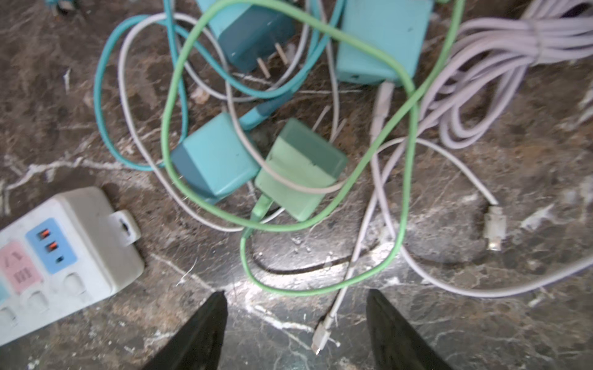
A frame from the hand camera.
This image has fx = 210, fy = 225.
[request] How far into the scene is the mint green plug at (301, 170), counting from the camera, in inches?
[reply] Its depth is about 4.6 inches.
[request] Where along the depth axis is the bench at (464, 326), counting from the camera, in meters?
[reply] It's roughly 0.151 meters from the lens.
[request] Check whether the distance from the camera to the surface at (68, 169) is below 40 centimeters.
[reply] yes
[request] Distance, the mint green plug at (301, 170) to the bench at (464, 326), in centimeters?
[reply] Approximately 16.3 centimeters.
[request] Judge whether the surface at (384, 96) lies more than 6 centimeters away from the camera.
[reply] yes
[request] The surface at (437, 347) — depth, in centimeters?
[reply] 15.7 centimeters, roughly.
